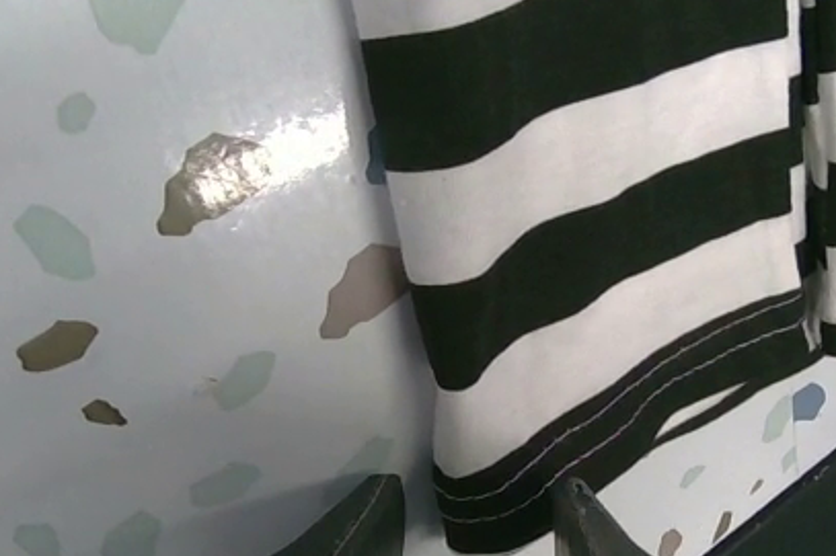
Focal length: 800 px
Q: Does the ray from the fingers go within 40mm of the striped cloth at pixel [594, 83]?
A: Nope.
Q: How much more must the gripper move forward for its fingers to be level with the striped cloth at pixel [594, 83]? Roughly is fine.
A: 47mm.
